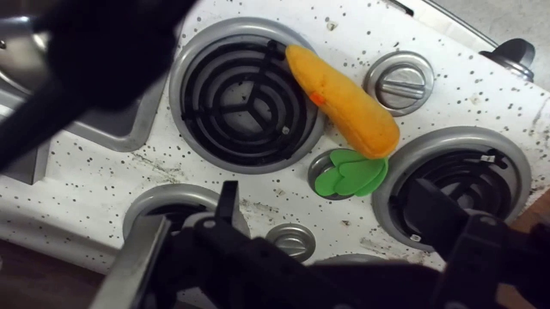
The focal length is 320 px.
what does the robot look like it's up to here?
It seems to be handling a toy vegetable on a toy kitchen stove.
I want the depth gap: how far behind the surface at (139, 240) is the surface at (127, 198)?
Looks like 215 millimeters.
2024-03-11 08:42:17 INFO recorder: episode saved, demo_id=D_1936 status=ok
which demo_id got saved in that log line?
D_1936
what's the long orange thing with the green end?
It looks like a toy carrot.
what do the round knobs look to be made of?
They look like silver-coloured plastic or metal.
